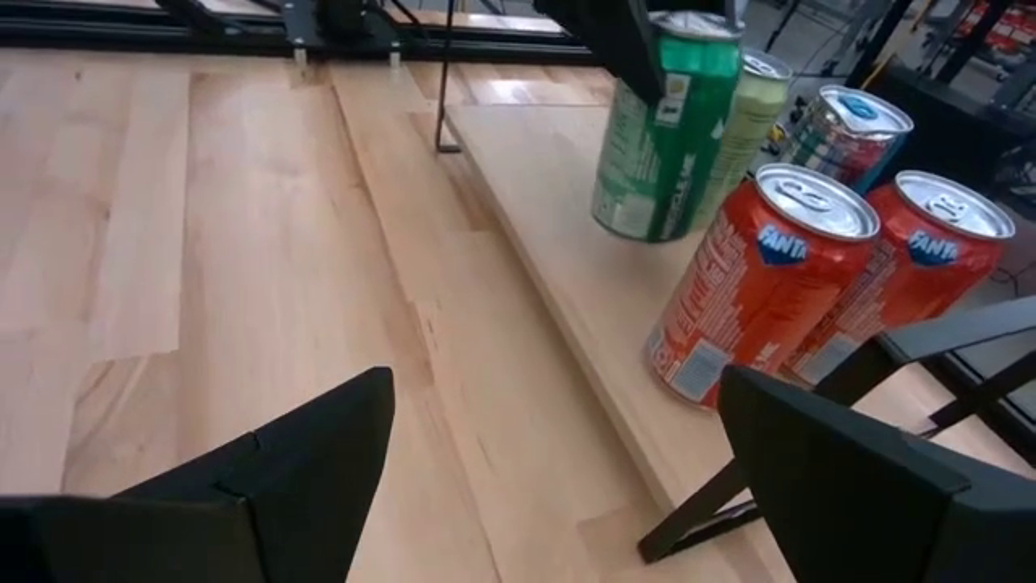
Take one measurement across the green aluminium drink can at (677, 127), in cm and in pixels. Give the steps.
True size ≈ 6.1 cm
Opposite edges: (610, 109), (719, 139)
Size in pixels = √((719 − 610)² + (139 − 109)²) = 113 px
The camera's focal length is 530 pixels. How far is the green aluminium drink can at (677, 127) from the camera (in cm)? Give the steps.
Depth = focal length × true size ÷ size in pixels = 530 × 6.1 ÷ 113 = 28.6 cm
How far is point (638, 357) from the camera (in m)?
0.311
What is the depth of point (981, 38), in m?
2.368
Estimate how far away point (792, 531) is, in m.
0.084
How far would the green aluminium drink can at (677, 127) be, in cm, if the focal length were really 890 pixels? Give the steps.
Depth = focal length × true size ÷ size in pixels = 890 × 6.1 ÷ 113 = 48.0 cm
